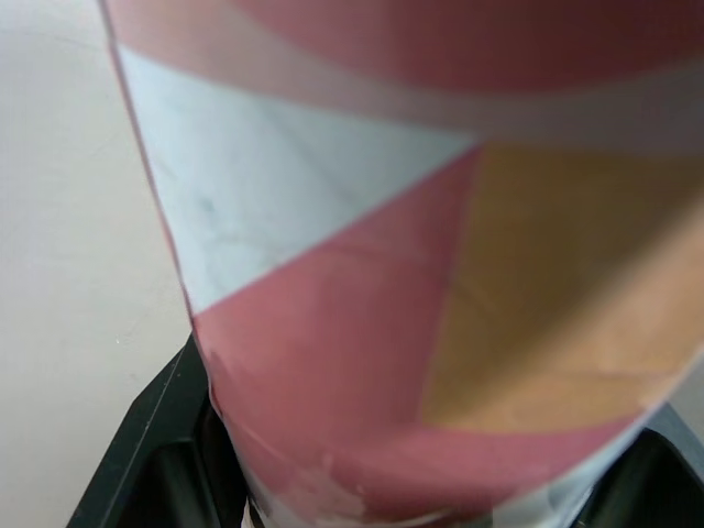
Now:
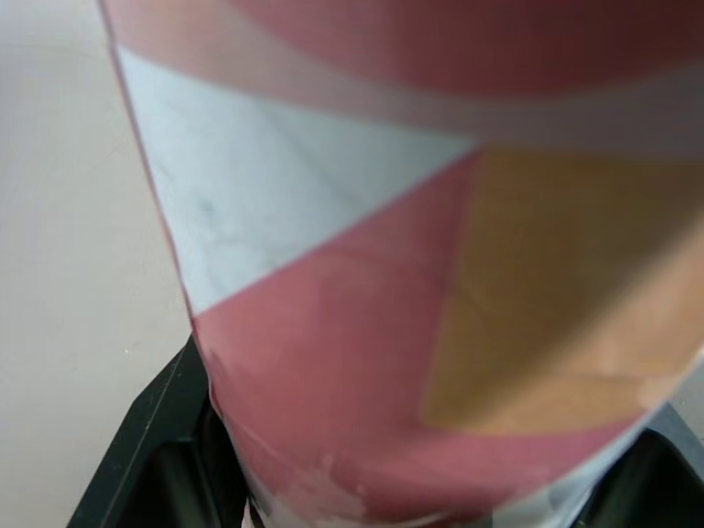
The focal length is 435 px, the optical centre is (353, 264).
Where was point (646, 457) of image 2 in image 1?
on the gripper
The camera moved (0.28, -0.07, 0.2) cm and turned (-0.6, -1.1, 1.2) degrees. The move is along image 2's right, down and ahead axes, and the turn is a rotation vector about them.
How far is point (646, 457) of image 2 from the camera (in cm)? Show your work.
Same point in image 1: it moves with the camera, so can't triangulate
Depth by eye ≈ 5.9 cm
